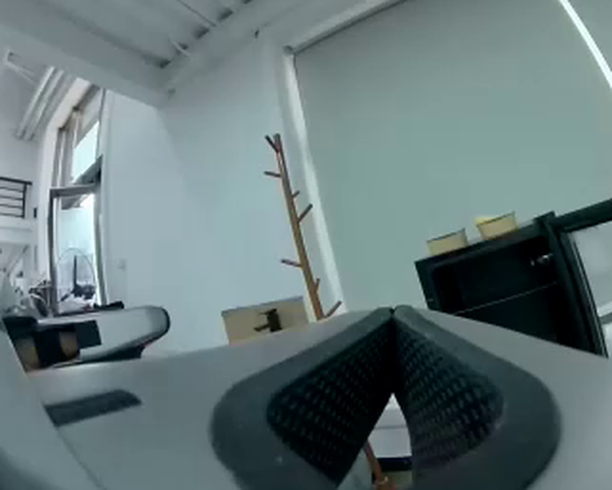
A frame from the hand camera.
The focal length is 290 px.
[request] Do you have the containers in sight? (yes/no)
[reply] Yes.
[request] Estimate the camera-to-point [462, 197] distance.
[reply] Approx. 121 cm.
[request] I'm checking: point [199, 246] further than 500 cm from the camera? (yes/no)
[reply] No.
